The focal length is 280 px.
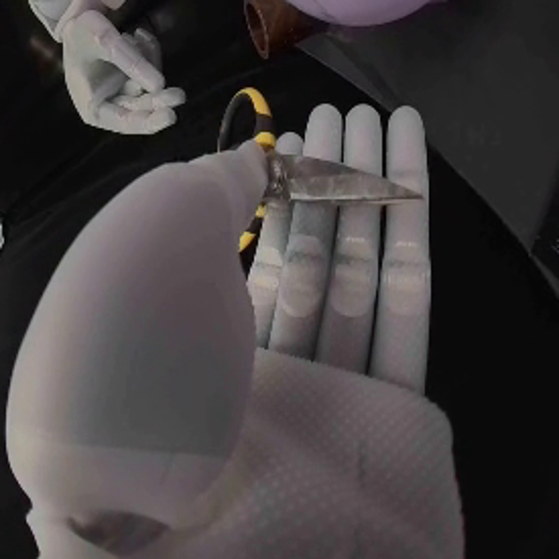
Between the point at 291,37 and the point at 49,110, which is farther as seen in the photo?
the point at 49,110

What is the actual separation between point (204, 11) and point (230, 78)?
0.279 meters

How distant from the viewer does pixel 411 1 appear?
0.408 feet

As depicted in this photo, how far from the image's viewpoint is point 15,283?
0.894m

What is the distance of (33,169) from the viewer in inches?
40.27

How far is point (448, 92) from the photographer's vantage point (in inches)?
8.85

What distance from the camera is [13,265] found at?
0.962m

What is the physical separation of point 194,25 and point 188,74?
0.197 metres

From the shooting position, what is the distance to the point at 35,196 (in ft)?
3.635

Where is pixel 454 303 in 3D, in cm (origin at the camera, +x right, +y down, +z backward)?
(32.7, 4.7, -47.9)

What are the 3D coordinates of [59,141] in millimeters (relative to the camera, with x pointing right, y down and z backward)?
(-1103, -537, -1010)

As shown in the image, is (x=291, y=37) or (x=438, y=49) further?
(x=291, y=37)

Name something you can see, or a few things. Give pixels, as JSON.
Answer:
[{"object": "scissors", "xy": [332, 188]}]

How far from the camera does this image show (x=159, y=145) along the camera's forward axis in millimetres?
1024

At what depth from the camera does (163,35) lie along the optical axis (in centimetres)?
92.4

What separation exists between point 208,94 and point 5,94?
102.8cm

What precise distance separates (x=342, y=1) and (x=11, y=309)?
1.408 metres
